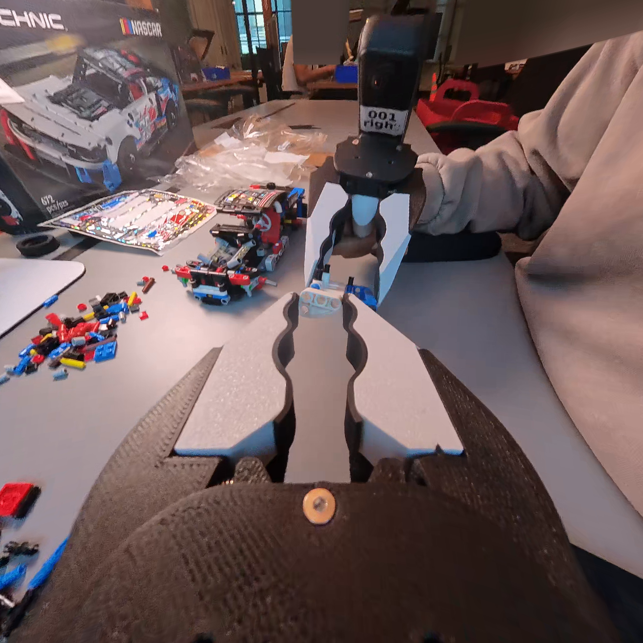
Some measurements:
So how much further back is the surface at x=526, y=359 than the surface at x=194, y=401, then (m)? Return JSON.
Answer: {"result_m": 0.163}
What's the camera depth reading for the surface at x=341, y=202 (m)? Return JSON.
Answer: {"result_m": 0.233}
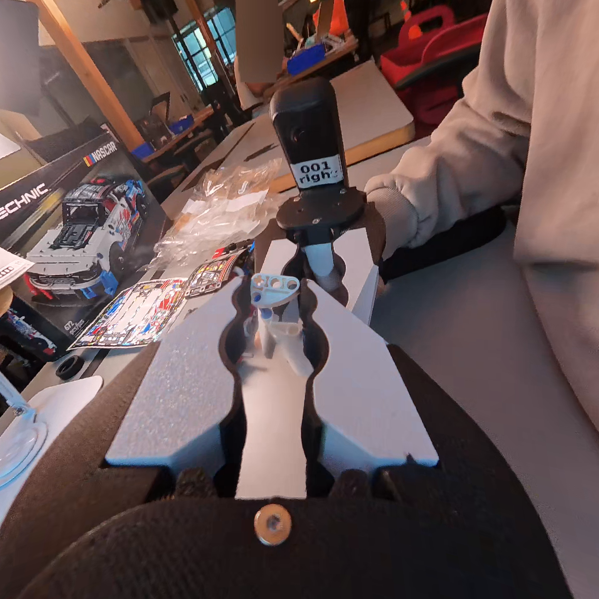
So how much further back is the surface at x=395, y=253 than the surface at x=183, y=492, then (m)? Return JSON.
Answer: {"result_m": 0.307}
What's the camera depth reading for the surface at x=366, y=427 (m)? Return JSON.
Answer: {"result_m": 0.070}
